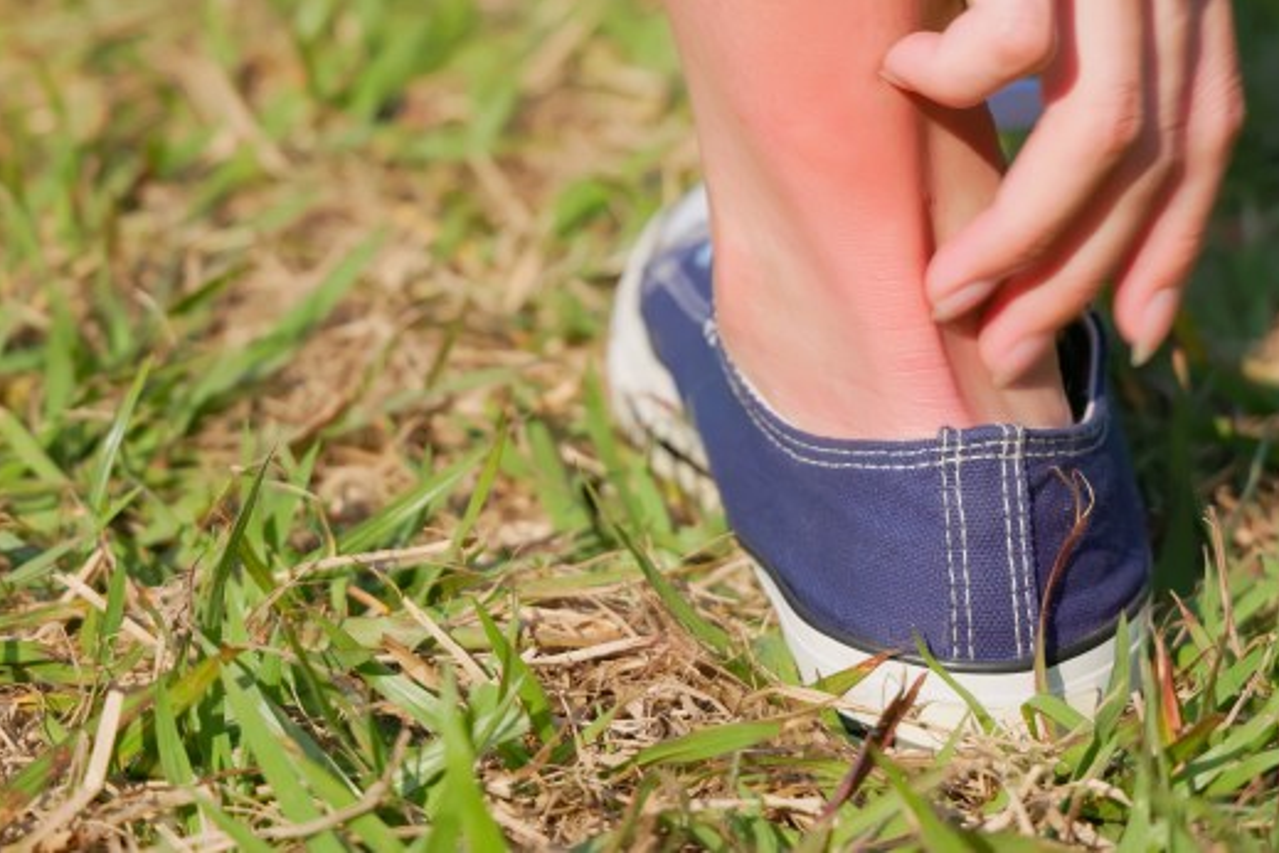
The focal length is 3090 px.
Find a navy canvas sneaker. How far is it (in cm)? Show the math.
Location: (895, 511)
Edges: (612, 334), (1132, 657)
Apparent span = √((1132 − 612)² + (657 − 334)²) = 612 px
True span ≈ 13.9 cm
Distance from the camera = focal length × true span / apparent span = 3090 × 13.9 / 612 = 70.2 cm
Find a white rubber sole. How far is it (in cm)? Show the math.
Location: (807, 639)
Edges: (614, 297), (1004, 721)
Apparent span = √((1004 − 614)² + (721 − 297)²) = 576 px
True span ≈ 13.4 cm
Distance from the camera = focal length × true span / apparent span = 3090 × 13.4 / 576 = 71.9 cm
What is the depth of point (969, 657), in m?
0.697
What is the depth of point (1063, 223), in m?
0.660
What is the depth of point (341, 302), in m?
0.883
